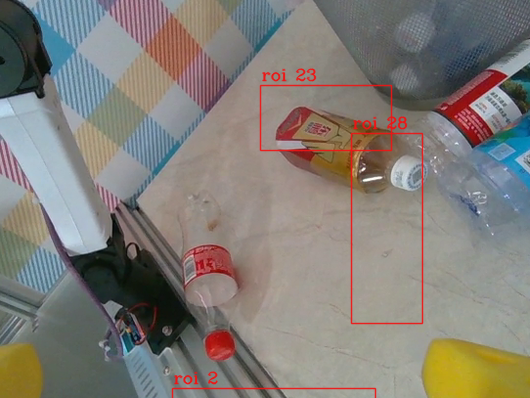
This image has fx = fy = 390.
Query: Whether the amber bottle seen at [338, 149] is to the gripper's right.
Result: yes
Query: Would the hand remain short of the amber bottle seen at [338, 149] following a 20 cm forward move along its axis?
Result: yes
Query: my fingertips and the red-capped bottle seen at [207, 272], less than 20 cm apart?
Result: no
